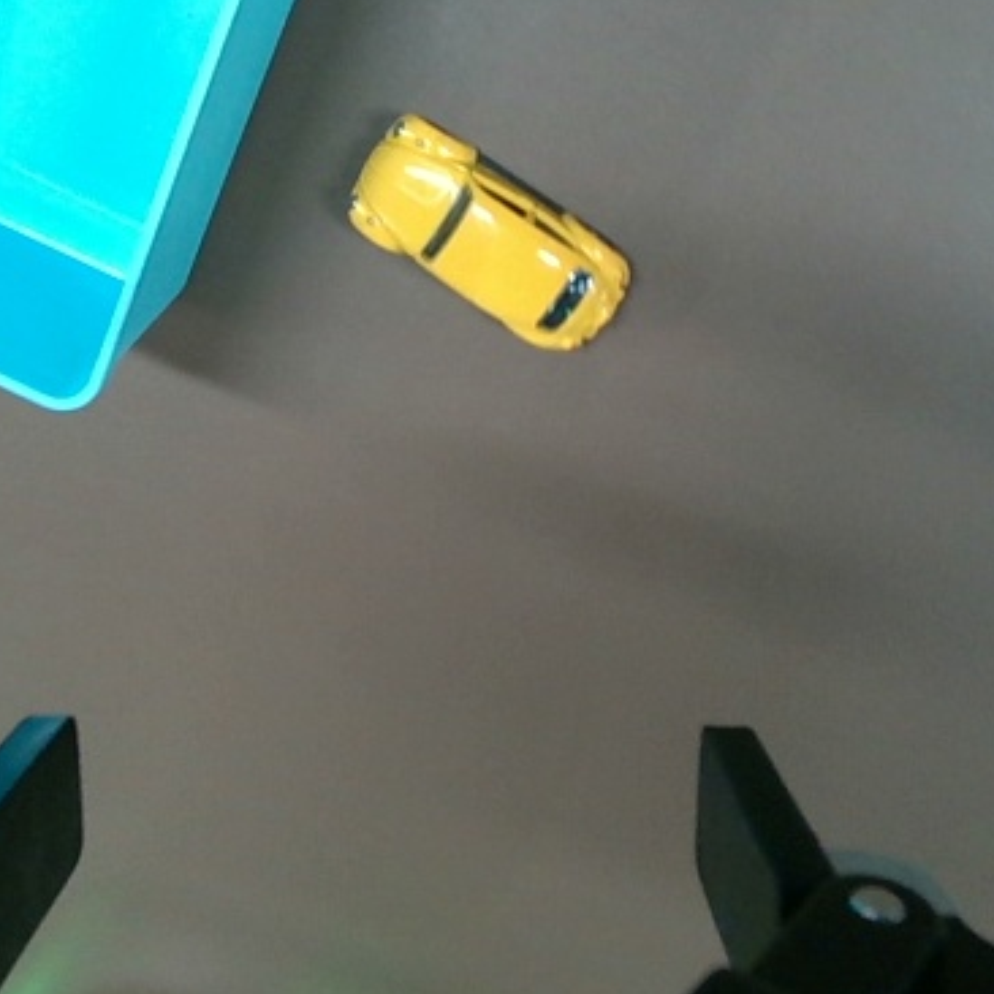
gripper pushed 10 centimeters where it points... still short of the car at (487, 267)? Yes
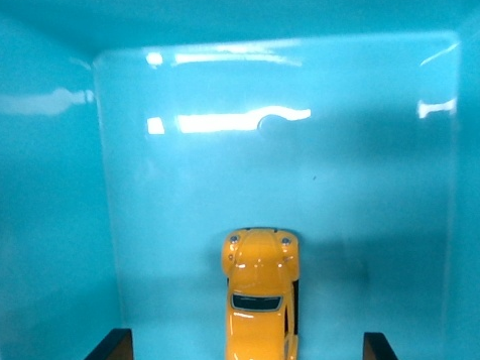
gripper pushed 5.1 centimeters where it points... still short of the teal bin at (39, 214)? No
